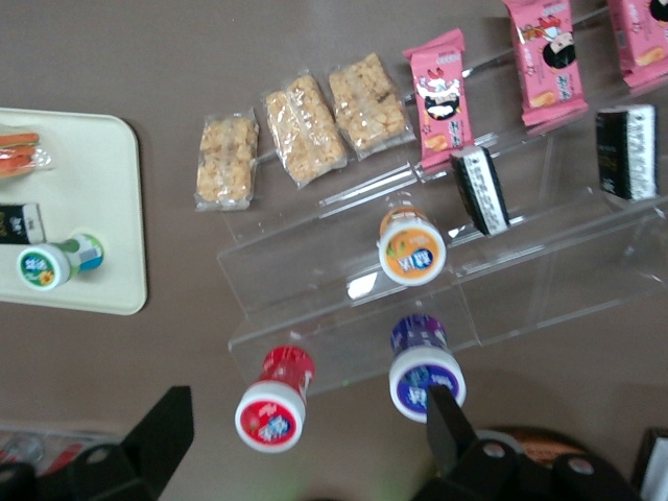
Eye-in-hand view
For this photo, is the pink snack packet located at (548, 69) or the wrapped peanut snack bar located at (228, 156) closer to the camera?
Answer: The pink snack packet is closer.
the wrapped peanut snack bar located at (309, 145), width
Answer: About 7.2 centimetres across.
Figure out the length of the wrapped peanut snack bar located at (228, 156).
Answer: Roughly 11.1 centimetres at its longest.
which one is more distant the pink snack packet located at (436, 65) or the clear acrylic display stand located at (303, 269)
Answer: The farther one is the clear acrylic display stand.
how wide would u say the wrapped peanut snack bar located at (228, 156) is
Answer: It's about 6.5 centimetres across.
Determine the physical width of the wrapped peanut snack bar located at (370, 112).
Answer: About 7.0 centimetres.
